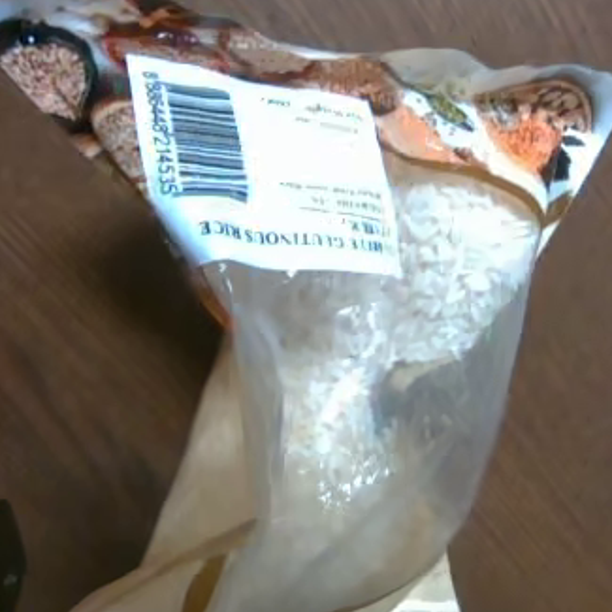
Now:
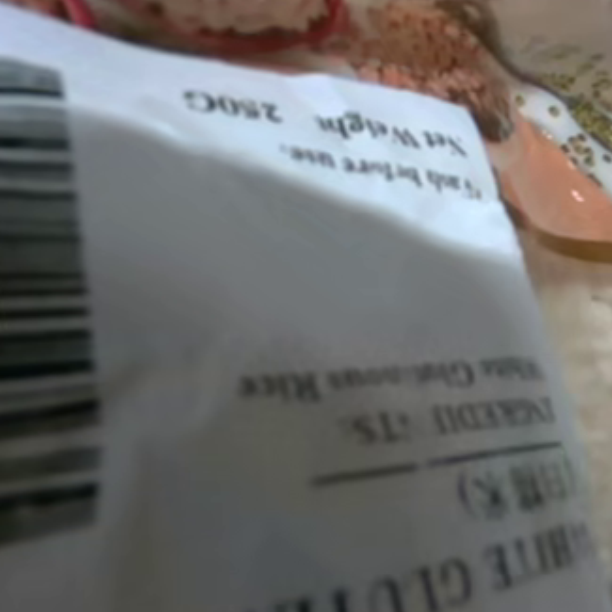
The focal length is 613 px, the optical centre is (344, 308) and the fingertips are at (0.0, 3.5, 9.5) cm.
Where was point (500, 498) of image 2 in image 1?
[357, 227]
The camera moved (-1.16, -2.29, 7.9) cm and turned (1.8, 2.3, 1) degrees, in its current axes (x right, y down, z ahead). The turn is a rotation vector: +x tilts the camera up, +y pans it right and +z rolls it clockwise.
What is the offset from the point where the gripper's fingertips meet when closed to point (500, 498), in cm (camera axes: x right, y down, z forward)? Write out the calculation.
In image 1: (357, 227)
Lens distortion: small
With the camera's turn undone = (357, 227) rotated by (-1.8, -2.3, -1) degrees = (331, 247)
Parallax in y = 247 - 498 = -251 px
Pixels from centre = 247 - 308 = -61 px
Depth = (focal length * move down - pixels from centre * move ahead) / parallax = (613 * (-2.29) - (-61) * 7.9) / (-251) = (-1403.77 - (-481.9)) / (-251) = -921.87 / (-251) = 3.7 cm
Right of the camera = (x - centre x) * depth / focal length = (500 - 344) * 3.7 / 613 = 0.9 cm
Down from the camera = (y - centre y) * depth / focal length = (498 - 308) * 3.7 / 613 = 1.1 cm
Offset = (right, down, depth) - fingertips = (0.9, 1.1, 3.7) - (0.0, 3.5, 9.5) = (0.9, -2.4, -5.8) cm
Between the fingers? no
